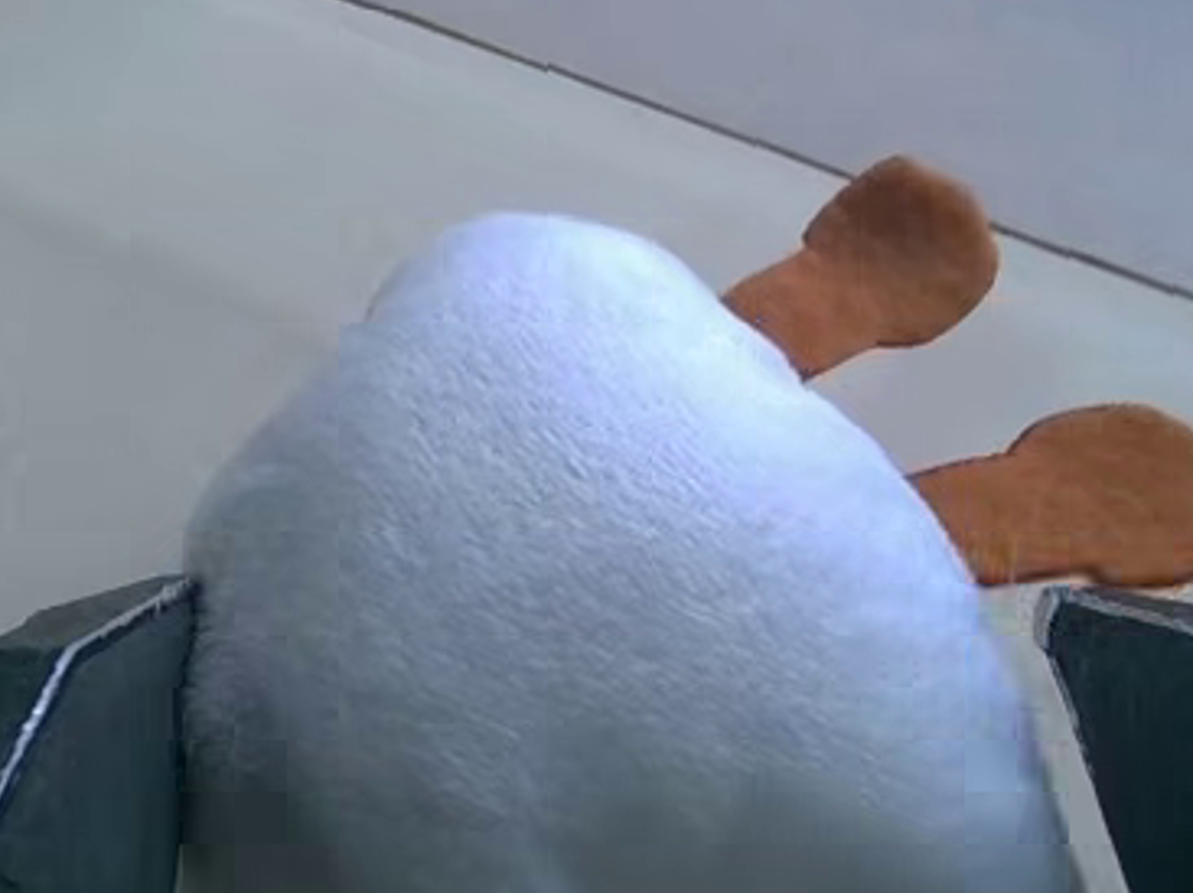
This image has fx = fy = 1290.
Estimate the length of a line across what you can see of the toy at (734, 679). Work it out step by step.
True size ≈ 6.3 cm
Endpoints: (191, 528), (1041, 765)
Size in pixels = sqrt((1041 - 191)^2 + (765 - 528)^2) = 882 px
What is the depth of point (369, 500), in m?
0.089
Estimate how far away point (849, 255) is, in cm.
13.9
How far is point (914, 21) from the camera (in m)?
0.163
